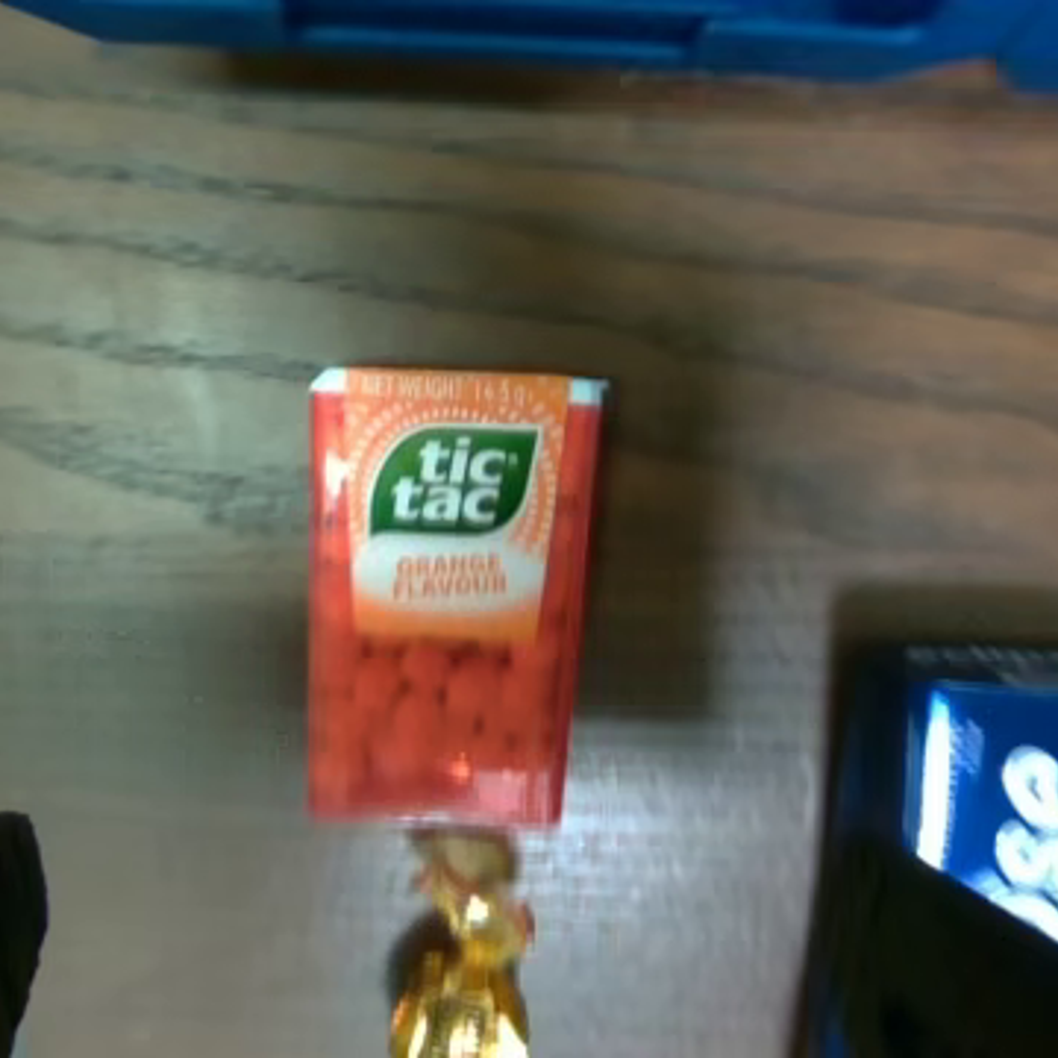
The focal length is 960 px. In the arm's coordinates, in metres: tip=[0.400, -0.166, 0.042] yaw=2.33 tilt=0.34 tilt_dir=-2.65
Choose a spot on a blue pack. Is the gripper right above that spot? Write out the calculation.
Blue pack: at (1021, 809)
Spot straight below the gripper: (406, 749)
Gap right in the picture ~ 0.081 m
Gap up in the picture ~ -0.005 m
Picture right, in the arm's axes = (cos(yaw), sin(yaw)) = (cos(2.33), sin(2.33)) = (-0.688, 0.725)
Picture up, in the arm's axes = (-sin(yaw), cos(yaw)) = (-0.725, -0.688)
Move = gap right * picture right + gap up * picture up = 0.081 * (-0.688, 0.725) + (-0.005) * (-0.725, -0.688) = (-0.052, 0.062) m
New position = tip + move = (0.400, -0.166) + (-0.052, 0.062) = (0.348, -0.104) m
Distance to move = sqrt((-0.052)**2 + 0.062**2) = 0.081 m
Lined up (within 0.02 m)? 0.081 >= 0.02, so no
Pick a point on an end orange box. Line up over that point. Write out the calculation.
End orange box: at (456, 589)
Spot straight below the gripper: (406, 749)
Gap right in the picture ~ 0.006 m
Gap up in the picture ~ 0.023 m
Picture right, in the arm's axes = (cos(yaw), sin(yaw)) = (cos(2.33), sin(2.33)) = (-0.688, 0.725)
Picture up, in the arm's axes = (-sin(yaw), cos(yaw)) = (-0.725, -0.688)
Move = gap right * picture right + gap up * picture up = 0.006 * (-0.688, 0.725) + 0.023 * (-0.725, -0.688) = (-0.021, -0.011) m
New position = tip + move = (0.400, -0.166) + (-0.021, -0.011) = (0.379, -0.177) m
Distance to move = sqrt((-0.021)**2 + (-0.011)**2) = 0.024 m
Already lined up (within 0.02 m)? 0.024 >= 0.02, so no
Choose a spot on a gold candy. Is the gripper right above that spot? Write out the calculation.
Gold candy: at (468, 956)
Spot straight below the gripper: (406, 749)
Gap right in the picture ~ 0.010 m
Gap up in the picture ~ -0.037 m
Picture right, in the arm's axes = (cos(yaw), sin(yaw)) = (cos(2.33), sin(2.33)) = (-0.688, 0.725)
Picture up, in the arm's axes = (-sin(yaw), cos(yaw)) = (-0.725, -0.688)
Move = gap right * picture right + gap up * picture up = 0.010 * (-0.688, 0.725) + (-0.037) * (-0.725, -0.688) = (0.020, 0.033) m
New position = tip + move = (0.400, -0.166) + (0.020, 0.033) = (0.420, -0.133) m
Distance to move = sqrt(0.020**2 + 0.033**2) = 0.039 m
Lined up (within 0.02 m)? 0.039 >= 0.02, so no
